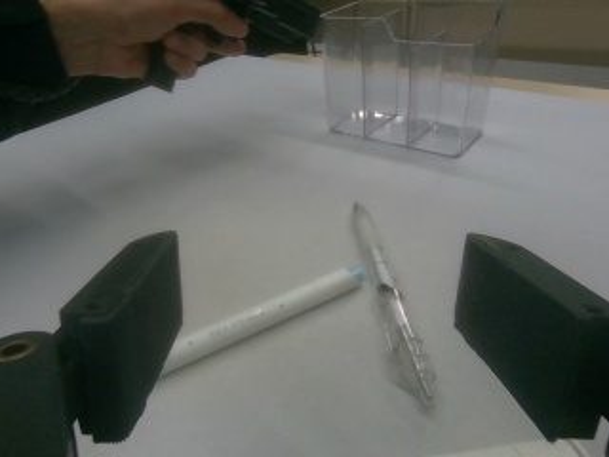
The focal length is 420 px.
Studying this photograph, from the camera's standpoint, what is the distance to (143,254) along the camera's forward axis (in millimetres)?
82

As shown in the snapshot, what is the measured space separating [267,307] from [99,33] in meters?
0.251

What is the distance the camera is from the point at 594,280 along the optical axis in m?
0.220

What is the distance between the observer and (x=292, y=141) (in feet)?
1.277

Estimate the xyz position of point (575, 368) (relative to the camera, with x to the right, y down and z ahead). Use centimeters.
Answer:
(4.4, 2.3, 6.9)

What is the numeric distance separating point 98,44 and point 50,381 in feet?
1.085

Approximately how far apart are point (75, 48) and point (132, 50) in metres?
0.045

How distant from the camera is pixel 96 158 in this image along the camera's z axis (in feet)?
1.318

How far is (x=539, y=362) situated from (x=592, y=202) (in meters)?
0.246

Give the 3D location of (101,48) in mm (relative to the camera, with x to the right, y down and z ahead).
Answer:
(-159, -141, 315)

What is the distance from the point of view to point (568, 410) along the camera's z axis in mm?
71

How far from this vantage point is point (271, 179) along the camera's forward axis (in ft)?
1.101

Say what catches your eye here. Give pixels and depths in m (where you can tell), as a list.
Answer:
- clear pen [387, 294]
- white pen [259, 317]: 0.205 m

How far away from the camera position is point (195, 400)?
0.597ft

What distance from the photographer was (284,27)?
0.343m

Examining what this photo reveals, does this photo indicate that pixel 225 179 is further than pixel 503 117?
No

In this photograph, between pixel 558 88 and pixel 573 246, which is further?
pixel 558 88

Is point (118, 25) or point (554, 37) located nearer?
point (118, 25)
